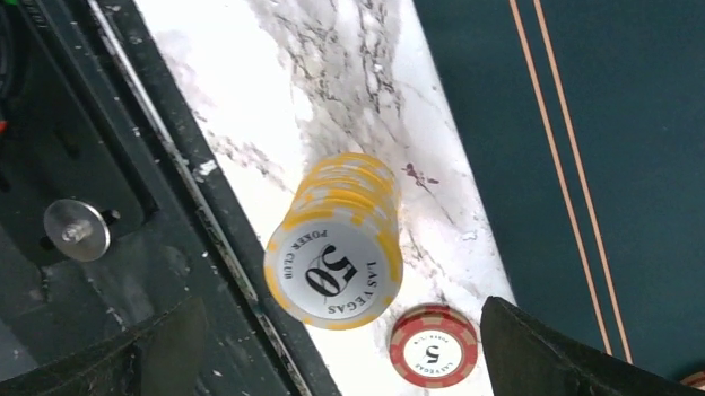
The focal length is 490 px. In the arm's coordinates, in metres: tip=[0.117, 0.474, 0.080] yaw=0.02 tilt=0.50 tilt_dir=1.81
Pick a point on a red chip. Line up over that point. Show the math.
Red chip: pixel (433, 345)
Spot straight below the gripper: (345, 306)
Gap right in the picture ≈ 0.029 m
Gap up in the picture ≈ -0.053 m
Picture right, in the arm's axes = (cos(yaw), sin(yaw)) = (cos(0.02), sin(0.02)) = (1.000, 0.020)
Picture up, in the arm's axes = (-sin(yaw), cos(yaw)) = (-0.020, 1.000)
Move = gap right · picture right + gap up · picture up = 0.029 · (1.000, 0.020) + (-0.053) · (-0.020, 1.000) = (0.030, -0.052) m
Goal = tip + move = (0.117, 0.474) + (0.030, -0.052) = (0.147, 0.422) m
Length of the move = √(0.030² + (-0.052)²) = 0.060 m
Lined up before the move (within 0.02 m)? 0.060 ≥ 0.02, so no
